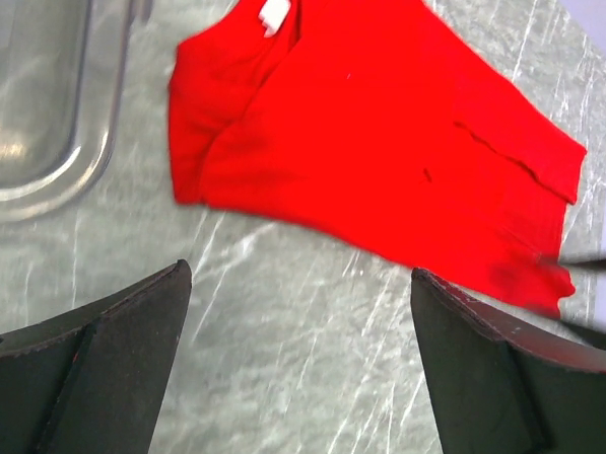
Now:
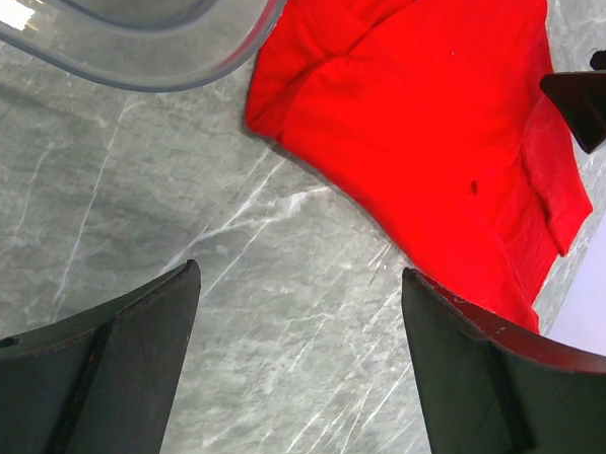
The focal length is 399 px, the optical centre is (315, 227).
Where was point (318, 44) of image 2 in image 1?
[214, 119]
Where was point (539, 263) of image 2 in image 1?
[546, 220]
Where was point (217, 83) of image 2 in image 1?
[143, 178]
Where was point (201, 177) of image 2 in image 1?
[156, 251]
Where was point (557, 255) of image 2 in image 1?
[567, 205]
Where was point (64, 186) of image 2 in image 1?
[50, 290]
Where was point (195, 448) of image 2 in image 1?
out of view
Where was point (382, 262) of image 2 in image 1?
[356, 269]
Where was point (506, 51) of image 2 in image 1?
[404, 52]
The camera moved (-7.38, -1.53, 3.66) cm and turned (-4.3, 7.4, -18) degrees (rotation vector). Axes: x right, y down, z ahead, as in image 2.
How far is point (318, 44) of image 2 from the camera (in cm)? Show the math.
Match in image 1: (214, 119)
Lens distortion: small
With the camera's turn undone = (214, 119) rotated by (4.3, -7.4, 18) degrees = (201, 46)
Disparity in x = 201 - 318 = -117 px
Pixels from centre = 201 - 315 = -114 px
Depth = (focal length * move right - pixels from centre * move ahead) / disparity = (399 * (-7.38) - (-114) * 3.66) / (-117) = (-2944.62 - (-417.24)) / (-117) = -2527.38 / (-117) = 21.6 cm
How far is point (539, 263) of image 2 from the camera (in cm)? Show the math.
Match in image 1: (546, 220)
Lens distortion: small
With the camera's turn undone = (546, 220) rotated by (4.3, -7.4, 18) degrees = (478, 251)
Disparity in x = 478 - 539 = -61 px
Pixels from centre = 478 - 315 = 163 px
Depth = (focal length * move right - pixels from centre * move ahead) / disparity = (399 * (-7.38) - 163 * 3.66) / (-61) = (-2944.62 - 596.58) / (-61) = -3541.2 / (-61) = 58.1 cm
